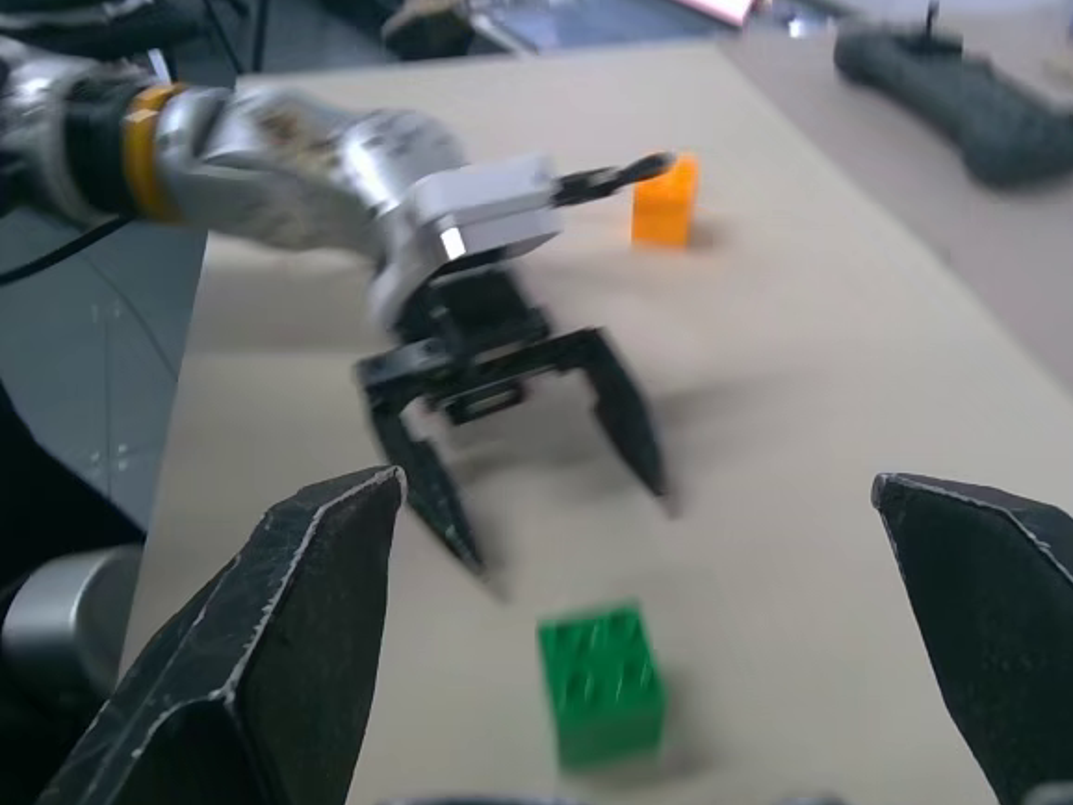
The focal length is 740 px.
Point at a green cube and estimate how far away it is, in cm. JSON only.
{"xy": [604, 681], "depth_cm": 19.3}
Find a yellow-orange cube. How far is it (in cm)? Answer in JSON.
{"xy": [661, 216], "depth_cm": 38.8}
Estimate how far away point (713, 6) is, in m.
1.027
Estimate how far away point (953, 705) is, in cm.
8.6
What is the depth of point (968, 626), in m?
0.082
